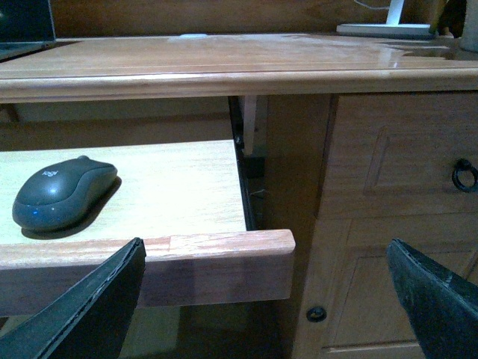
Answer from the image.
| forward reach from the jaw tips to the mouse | 10.5 cm |
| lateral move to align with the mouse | left: 13.9 cm |
